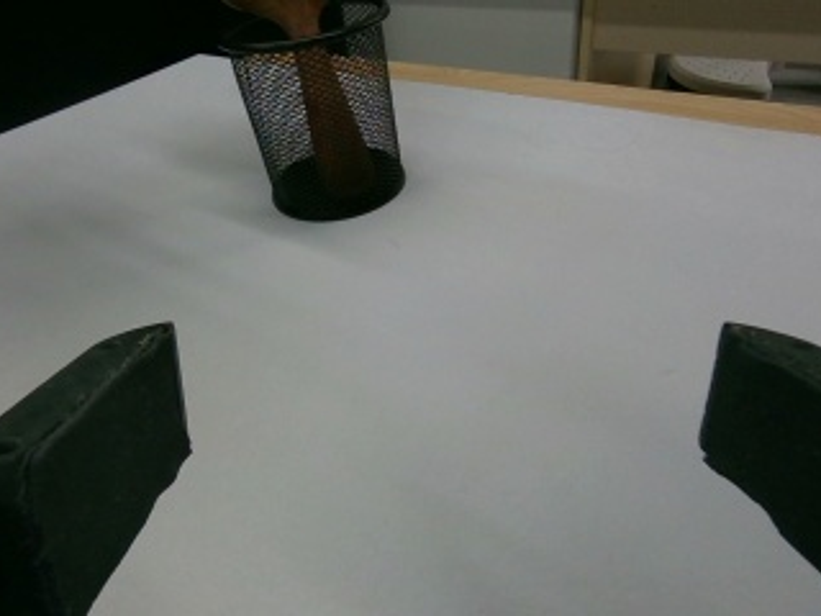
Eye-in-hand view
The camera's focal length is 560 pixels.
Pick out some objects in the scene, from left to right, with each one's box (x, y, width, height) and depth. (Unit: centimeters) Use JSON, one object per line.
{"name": "black mesh pen holder", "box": [223, 0, 182, 221], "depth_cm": 28.1}
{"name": "brown wooden utensil", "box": [228, 0, 147, 198], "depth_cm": 30.2}

